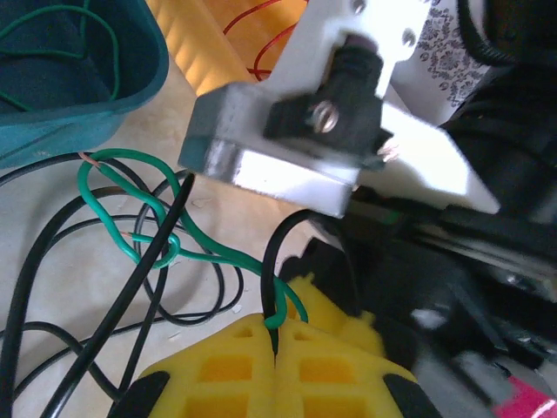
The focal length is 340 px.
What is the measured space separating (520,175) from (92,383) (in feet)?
0.66

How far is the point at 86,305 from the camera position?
179 mm

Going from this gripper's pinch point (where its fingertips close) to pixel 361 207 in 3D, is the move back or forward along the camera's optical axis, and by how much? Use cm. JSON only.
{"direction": "forward", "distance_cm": 3.0}

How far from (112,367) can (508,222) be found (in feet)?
0.61

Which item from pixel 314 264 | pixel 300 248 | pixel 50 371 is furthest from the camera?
pixel 300 248

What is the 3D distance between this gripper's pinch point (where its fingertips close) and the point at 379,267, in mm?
36

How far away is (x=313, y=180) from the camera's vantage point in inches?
3.18

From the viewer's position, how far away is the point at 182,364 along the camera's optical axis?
67mm

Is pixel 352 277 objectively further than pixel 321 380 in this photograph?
Yes

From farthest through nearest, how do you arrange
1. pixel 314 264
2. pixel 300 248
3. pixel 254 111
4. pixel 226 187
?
pixel 300 248 → pixel 226 187 → pixel 314 264 → pixel 254 111

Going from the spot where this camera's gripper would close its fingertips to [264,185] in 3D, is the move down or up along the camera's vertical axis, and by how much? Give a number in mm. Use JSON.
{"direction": "up", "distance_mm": 40}

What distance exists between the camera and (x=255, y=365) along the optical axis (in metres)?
0.07

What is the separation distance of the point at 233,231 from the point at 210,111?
0.582ft

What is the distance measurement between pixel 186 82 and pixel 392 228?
233 mm

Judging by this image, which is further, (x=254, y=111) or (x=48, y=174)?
(x=48, y=174)

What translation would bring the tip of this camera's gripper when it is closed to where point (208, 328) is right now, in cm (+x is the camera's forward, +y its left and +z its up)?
(12.1, 4.1, -3.9)

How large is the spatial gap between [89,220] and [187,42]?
14.8cm

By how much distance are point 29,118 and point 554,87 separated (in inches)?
7.45

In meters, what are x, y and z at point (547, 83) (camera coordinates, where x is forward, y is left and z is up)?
(0.112, -0.091, 0.043)

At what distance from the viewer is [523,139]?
106 millimetres

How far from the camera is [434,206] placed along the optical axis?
10.4 cm

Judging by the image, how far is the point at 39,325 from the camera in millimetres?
162

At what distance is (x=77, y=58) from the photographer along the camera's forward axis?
0.22m

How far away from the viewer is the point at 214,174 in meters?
0.08

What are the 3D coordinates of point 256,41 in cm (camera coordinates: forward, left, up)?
(35.6, 1.7, 17.8)

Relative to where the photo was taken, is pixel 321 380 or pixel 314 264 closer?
pixel 321 380

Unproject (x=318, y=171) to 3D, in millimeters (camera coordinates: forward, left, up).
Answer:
(80, -11, 9)
